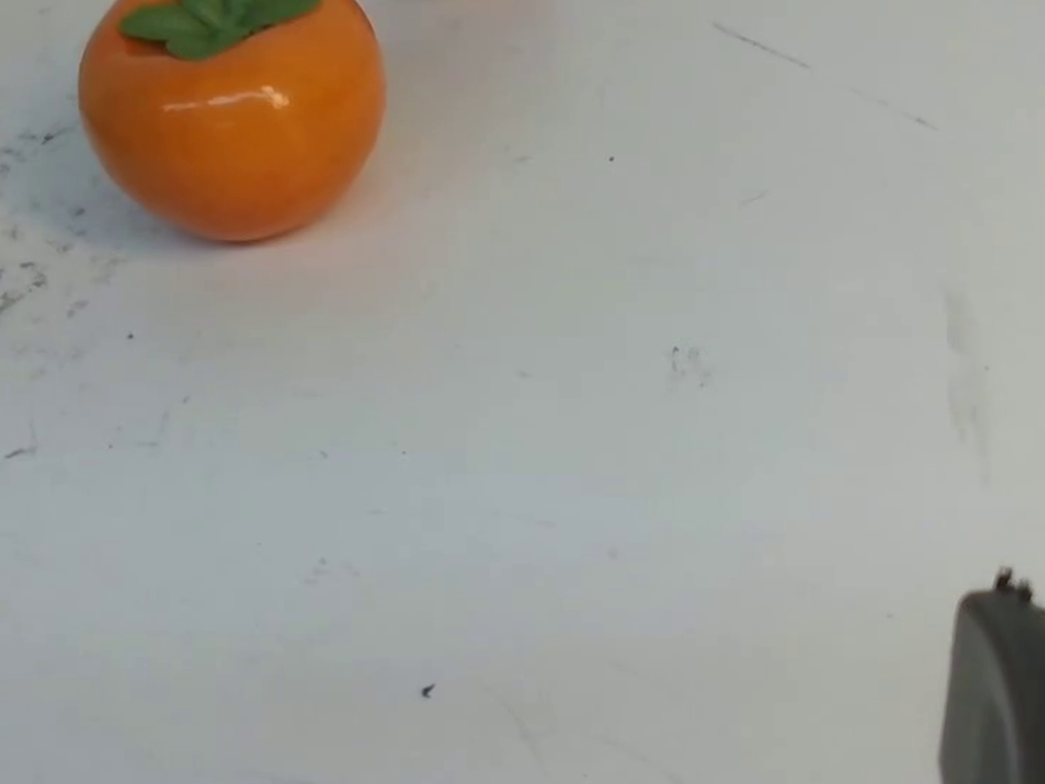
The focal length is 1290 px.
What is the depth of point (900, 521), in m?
0.281
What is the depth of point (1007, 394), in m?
0.306
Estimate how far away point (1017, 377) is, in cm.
31.0
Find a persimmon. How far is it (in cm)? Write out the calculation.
Pixel: (230, 99)
Opposite edges: (105, 14), (361, 167)
Size in pixels = sqrt((361 - 105)^2 + (167 - 14)^2) = 298 px
Physical size ≈ 8.0 cm
Depth = focal length * physical size / size in pixels = 1290 * 8.0 / 298 = 34.6 cm
